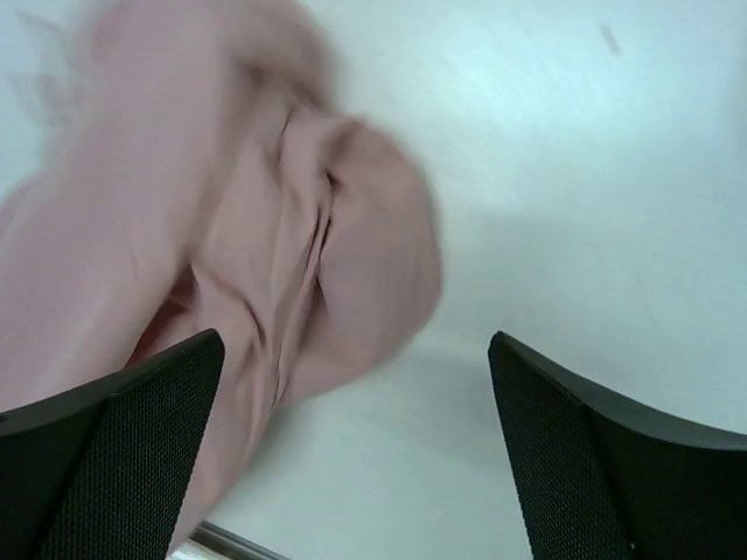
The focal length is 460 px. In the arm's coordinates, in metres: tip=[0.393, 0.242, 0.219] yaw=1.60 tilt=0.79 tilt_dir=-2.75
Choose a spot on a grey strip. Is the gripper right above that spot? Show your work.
Grey strip: pixel (214, 537)
Where the gripper would land: (456, 270)
Gap right in the picture ≈ -0.239 m
Gap up in the picture ≈ -0.289 m
Picture right, in the arm's axes = (cos(yaw), sin(yaw)) = (cos(1.60), sin(1.60)) = (-0.029, 1.000)
Picture up, in the arm's axes = (-sin(yaw), cos(yaw)) = (-1.000, -0.029)
Move = gap right × picture right + gap up × picture up = -0.239 × (-0.029, 1.000) + (-0.289) × (-1.000, -0.029) = (0.296, -0.231) m
Target = tip + move = (0.393, 0.242) + (0.296, -0.231) = (0.689, 0.011) m
Length of the move = √(0.296² + (-0.231)²) = 0.375 m
Lined up (within 0.02 m)? 0.375 ≥ 0.02, so no
